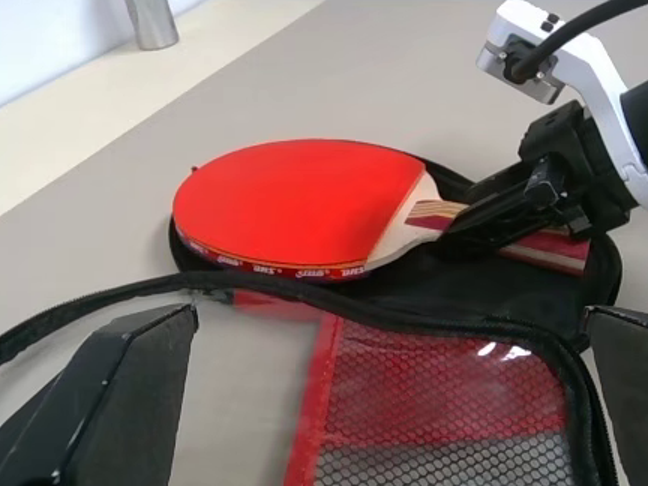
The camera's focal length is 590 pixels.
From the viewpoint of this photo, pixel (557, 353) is 23 centimeters away.
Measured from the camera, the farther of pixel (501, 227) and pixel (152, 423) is pixel (501, 227).
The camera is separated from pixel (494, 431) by 23 centimeters.
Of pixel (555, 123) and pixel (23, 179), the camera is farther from pixel (23, 179).
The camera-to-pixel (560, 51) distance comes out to 24 centimeters.
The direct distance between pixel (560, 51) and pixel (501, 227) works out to 9 centimeters.
